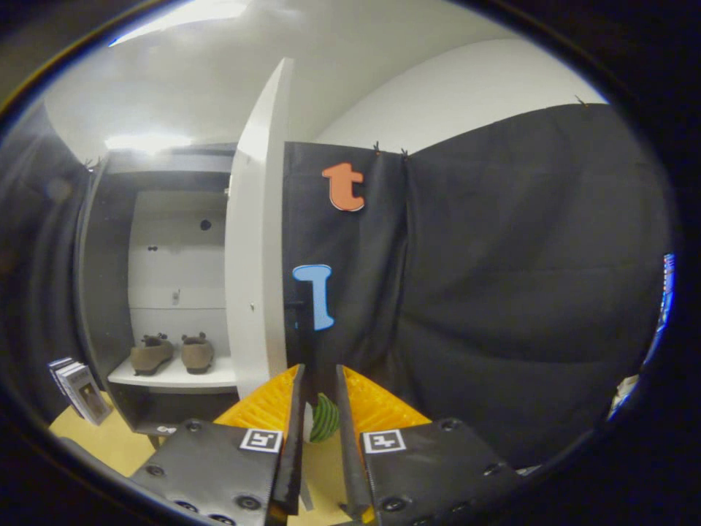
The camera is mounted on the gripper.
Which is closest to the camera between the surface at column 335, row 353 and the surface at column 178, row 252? The surface at column 178, row 252.
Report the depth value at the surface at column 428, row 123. ~102.3 centimetres.
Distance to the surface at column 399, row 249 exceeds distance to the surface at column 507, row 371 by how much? ~49.0 centimetres.
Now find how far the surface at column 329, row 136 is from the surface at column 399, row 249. ~173.7 centimetres.
